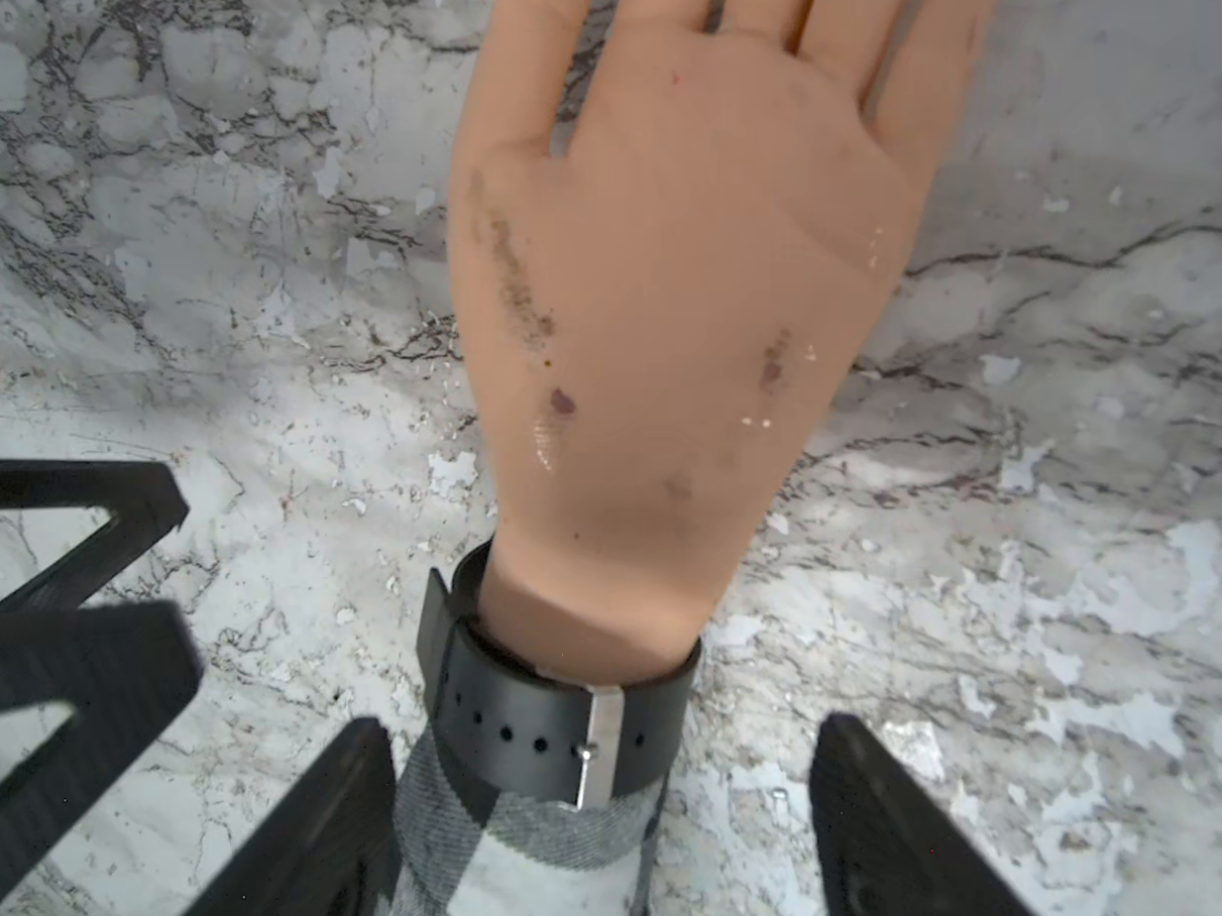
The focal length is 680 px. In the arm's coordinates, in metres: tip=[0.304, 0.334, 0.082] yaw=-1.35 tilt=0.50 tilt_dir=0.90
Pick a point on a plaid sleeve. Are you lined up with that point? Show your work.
Plaid sleeve: pixel (521, 877)
Spot straight below the gripper: (647, 645)
Offset right in the picture ≈ -0.022 m
Offset up in the picture ≈ -0.041 m
Picture right, in the arm's axes = (cos(yaw), sin(yaw)) = (cos(-1.35), sin(-1.35)) = (0.219, -0.976)
Picture up, in the arm's axes = (-sin(yaw), cos(yaw)) = (0.976, 0.219)
Move = offset right · picture right + offset up · picture up = -0.022 · (0.219, -0.976) + (-0.041) · (0.976, 0.219) = (-0.045, 0.012) m
Target = tip + move = (0.304, 0.334) + (-0.045, 0.012) = (0.259, 0.346) m
Length of the move = √((-0.045)² + 0.012²) = 0.047 m
Lined up (within 0.02 m)? 0.047 ≥ 0.02, so no
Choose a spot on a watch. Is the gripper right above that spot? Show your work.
Watch: pixel (568, 742)
Spot straight below the gripper: (647, 645)
Offset right in the picture ≈ -0.012 m
Offset up in the picture ≈ -0.015 m
Picture right, in the arm's axes = (cos(yaw), sin(yaw)) = (cos(-1.35), sin(-1.35)) = (0.219, -0.976)
Picture up, in the arm's axes = (-sin(yaw), cos(yaw)) = (0.976, 0.219)
Move = offset right · picture right + offset up · picture up = -0.012 · (0.219, -0.976) + (-0.015) · (0.976, 0.219) = (-0.017, 0.008) m
Target = tip + move = (0.304, 0.334) + (-0.017, 0.008) = (0.287, 0.342) m
Length of the move = √((-0.017)² + 0.008²) = 0.019 m
Lined up (within 0.02 m)? 0.019 < 0.02, so yes
